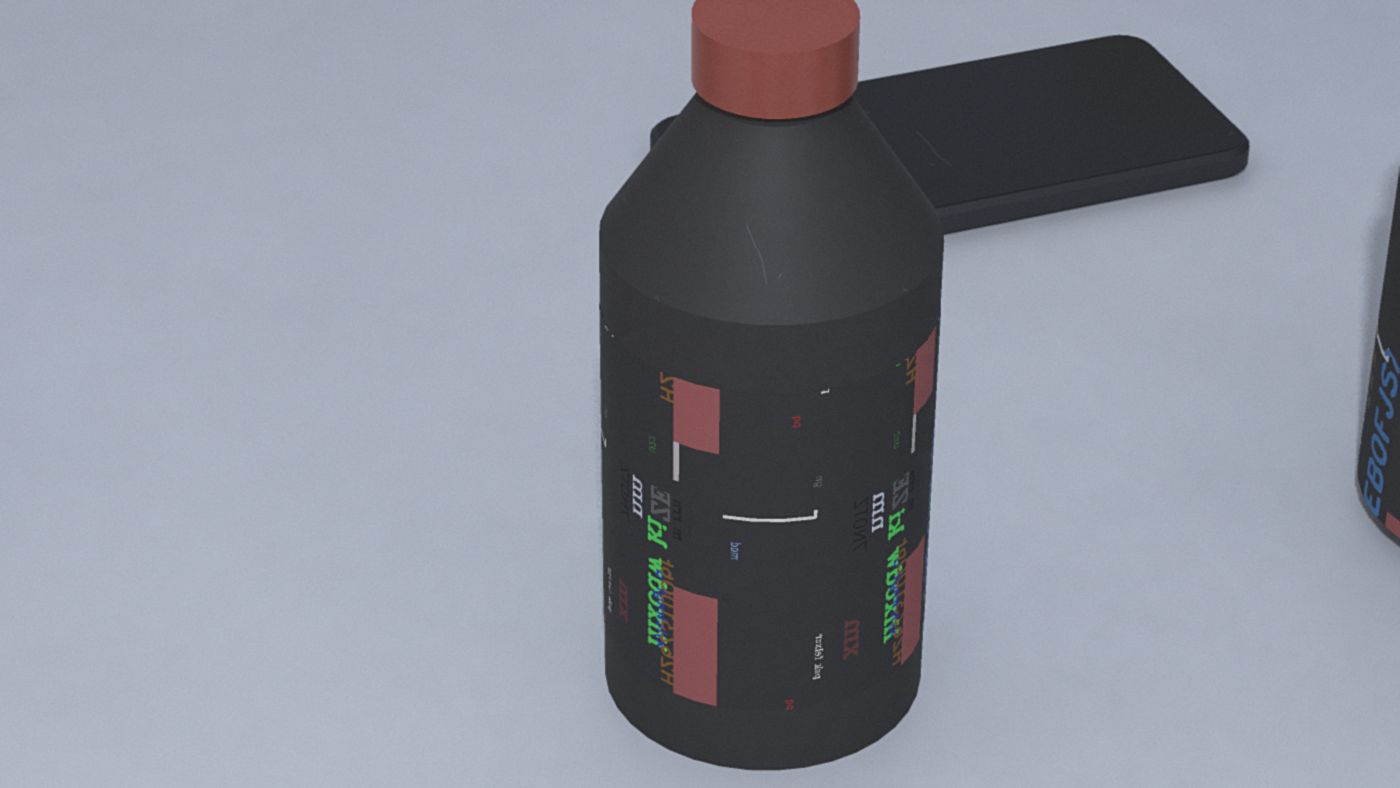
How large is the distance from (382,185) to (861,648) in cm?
24.5

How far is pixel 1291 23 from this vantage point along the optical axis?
2.965 feet

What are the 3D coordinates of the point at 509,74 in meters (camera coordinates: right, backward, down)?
(-0.050, -0.878, -0.084)

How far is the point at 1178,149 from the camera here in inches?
32.69

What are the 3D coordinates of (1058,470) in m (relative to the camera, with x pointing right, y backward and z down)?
(0.079, -0.730, 0.017)

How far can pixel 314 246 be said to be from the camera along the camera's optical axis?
806 millimetres

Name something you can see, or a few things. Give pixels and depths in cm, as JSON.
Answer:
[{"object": "bottle", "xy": [768, 404], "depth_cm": 59.8}]

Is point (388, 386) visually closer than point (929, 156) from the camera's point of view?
Yes

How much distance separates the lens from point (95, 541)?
707 millimetres

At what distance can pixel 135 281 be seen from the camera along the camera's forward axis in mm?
792

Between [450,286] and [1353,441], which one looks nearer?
[1353,441]

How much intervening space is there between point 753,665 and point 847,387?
6.4cm

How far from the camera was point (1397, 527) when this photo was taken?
2.295ft

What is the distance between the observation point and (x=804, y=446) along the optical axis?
604 millimetres

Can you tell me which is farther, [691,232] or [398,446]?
[398,446]

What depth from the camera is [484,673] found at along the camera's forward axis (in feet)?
2.200

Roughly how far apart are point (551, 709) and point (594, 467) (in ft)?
0.273

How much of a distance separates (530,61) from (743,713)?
0.292 metres
